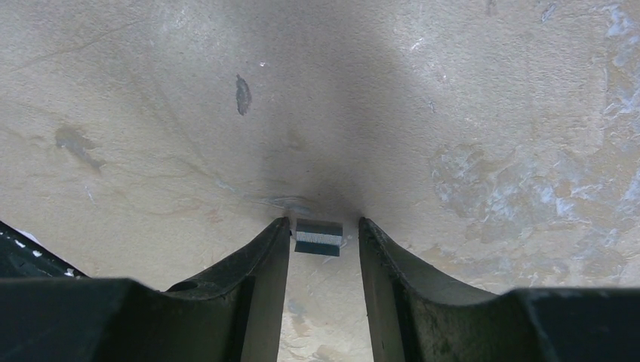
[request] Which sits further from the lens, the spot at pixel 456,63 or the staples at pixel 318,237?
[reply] The staples at pixel 318,237, it's more distant.
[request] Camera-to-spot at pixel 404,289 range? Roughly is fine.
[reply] I'd estimate 3 inches.
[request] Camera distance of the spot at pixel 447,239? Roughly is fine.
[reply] It's roughly 6 inches from the lens.
